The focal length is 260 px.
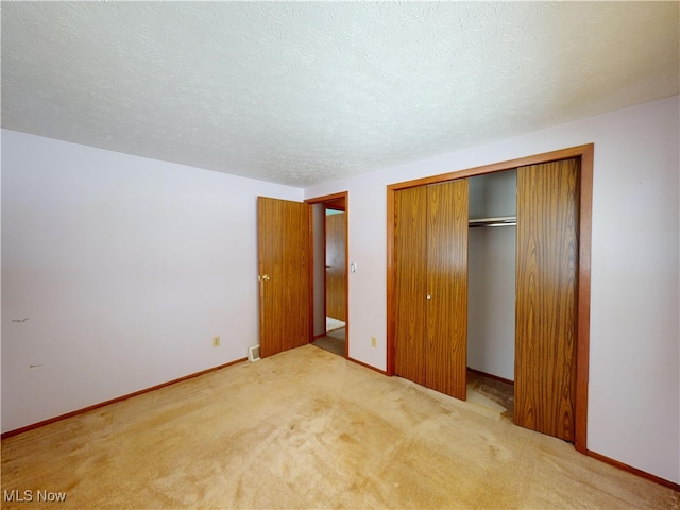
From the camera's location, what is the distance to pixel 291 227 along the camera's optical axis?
11.5 ft

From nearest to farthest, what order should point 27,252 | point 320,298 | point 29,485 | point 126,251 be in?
point 29,485 → point 27,252 → point 126,251 → point 320,298

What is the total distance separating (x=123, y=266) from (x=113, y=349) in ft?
2.40

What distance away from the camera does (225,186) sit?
9.93ft

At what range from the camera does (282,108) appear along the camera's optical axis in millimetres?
1575

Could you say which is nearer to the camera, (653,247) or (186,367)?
(653,247)

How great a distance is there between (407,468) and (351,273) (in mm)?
1892

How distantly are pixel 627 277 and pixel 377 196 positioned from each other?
2.00m

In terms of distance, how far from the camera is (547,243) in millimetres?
1876

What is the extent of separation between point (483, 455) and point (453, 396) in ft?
2.17

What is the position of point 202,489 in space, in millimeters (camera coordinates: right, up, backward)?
(-772, -1314, -1472)

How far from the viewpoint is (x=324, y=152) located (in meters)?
2.31

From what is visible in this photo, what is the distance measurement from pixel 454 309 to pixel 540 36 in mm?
1906

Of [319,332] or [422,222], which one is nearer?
[422,222]

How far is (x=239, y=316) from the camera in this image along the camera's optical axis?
3.18 metres

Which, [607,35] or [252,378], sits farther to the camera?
[252,378]

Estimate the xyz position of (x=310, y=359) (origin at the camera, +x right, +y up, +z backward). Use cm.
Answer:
(-36, -128, -320)

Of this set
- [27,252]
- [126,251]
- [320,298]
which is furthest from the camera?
[320,298]

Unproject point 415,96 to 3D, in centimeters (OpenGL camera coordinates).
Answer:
(42, 87, -145)

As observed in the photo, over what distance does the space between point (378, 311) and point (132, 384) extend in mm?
2441

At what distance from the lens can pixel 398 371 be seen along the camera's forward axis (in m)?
2.78

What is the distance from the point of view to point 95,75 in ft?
4.17

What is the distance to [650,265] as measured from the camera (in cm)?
151
